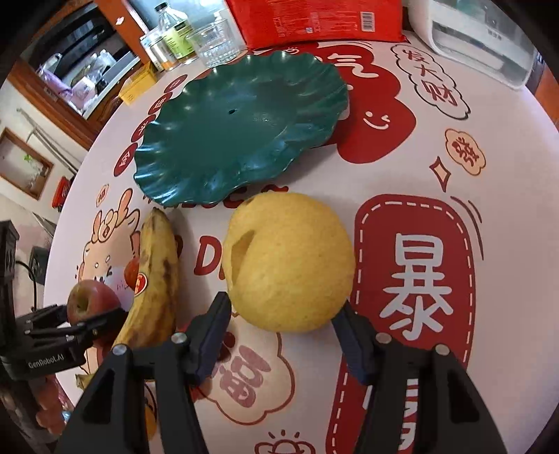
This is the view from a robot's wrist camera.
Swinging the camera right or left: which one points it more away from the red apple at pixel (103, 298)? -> Right
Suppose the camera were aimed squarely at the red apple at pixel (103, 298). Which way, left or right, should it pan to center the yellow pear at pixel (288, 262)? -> Right
